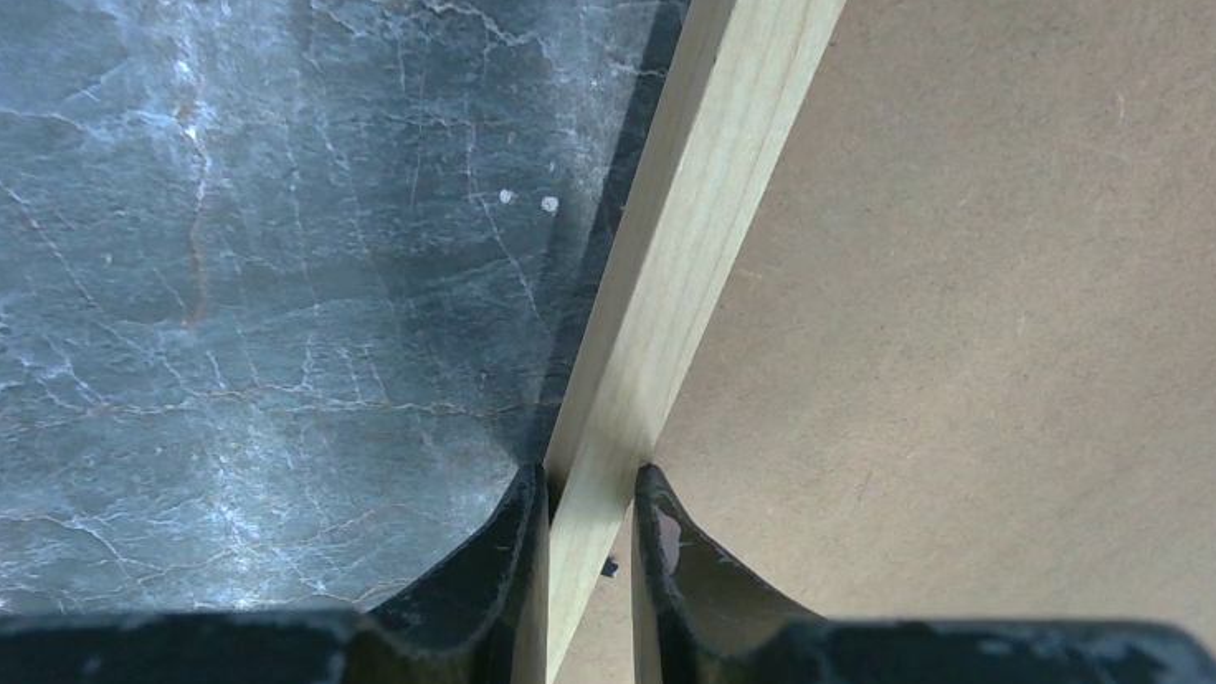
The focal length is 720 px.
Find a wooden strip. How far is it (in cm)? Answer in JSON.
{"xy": [752, 42], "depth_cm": 9.7}
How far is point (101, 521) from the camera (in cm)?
13.7
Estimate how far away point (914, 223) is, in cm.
13.0
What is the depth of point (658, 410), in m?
0.136
